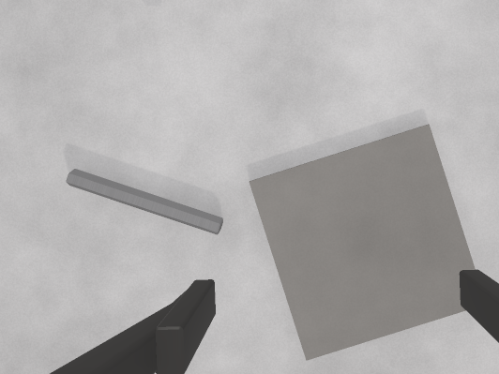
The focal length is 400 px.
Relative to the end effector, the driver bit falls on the left.
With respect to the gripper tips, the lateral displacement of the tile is 18 millimetres right.
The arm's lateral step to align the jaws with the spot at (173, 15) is 75 millimetres left.
